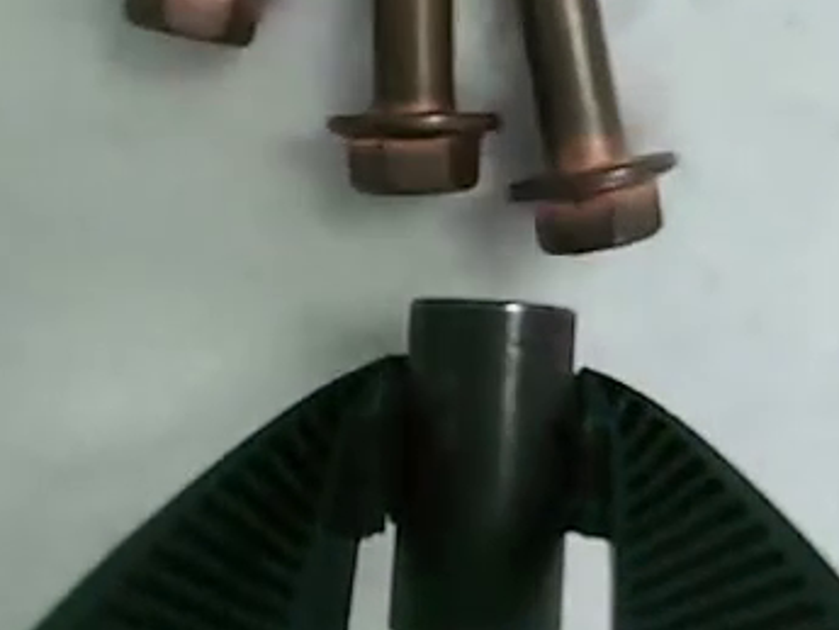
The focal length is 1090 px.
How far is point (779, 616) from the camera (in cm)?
8.9
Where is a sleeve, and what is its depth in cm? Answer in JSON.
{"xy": [477, 521], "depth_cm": 11.4}
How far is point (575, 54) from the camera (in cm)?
13.2
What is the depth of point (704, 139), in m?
0.143
